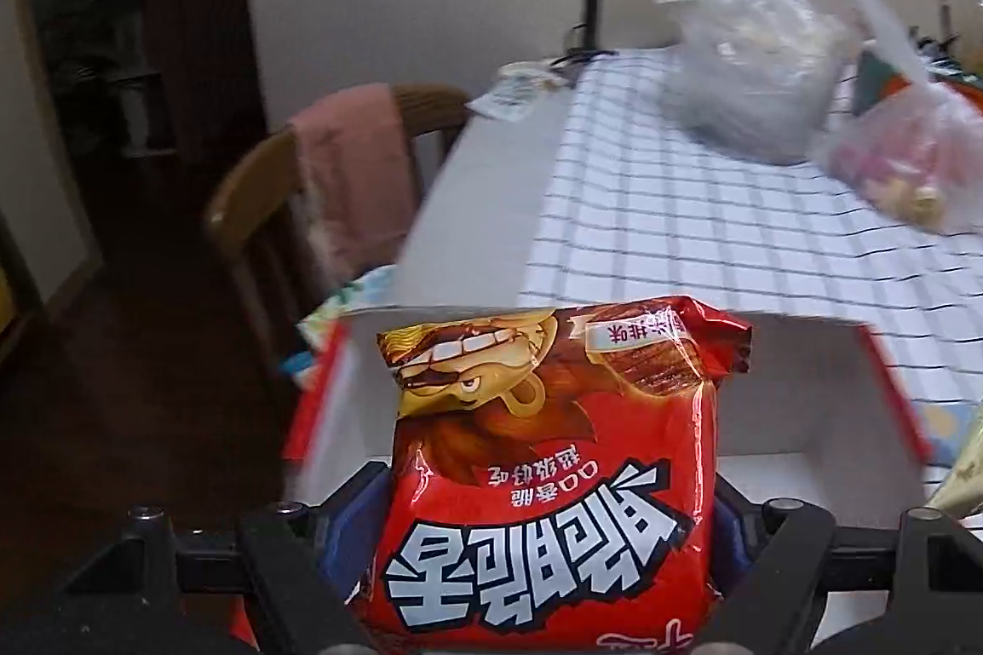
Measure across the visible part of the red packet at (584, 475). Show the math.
Real size ~ 6.6 cm
Endpoints: (392, 462), (714, 485)
Size in pixels = sqrt((714 - 392)**2 + (485 - 462)**2) = 323 px
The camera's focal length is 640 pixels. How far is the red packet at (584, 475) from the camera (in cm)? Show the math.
Distance from the camera = focal length * real size / size in pixels = 640 * 6.6 / 323 = 13.1 cm
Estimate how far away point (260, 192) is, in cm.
66.3
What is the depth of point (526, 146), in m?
0.720
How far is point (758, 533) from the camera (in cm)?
10.1
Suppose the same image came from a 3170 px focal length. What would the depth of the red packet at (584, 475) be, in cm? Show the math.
Distance from the camera = focal length * real size / size in pixels = 3170 * 6.6 / 323 = 64.8 cm
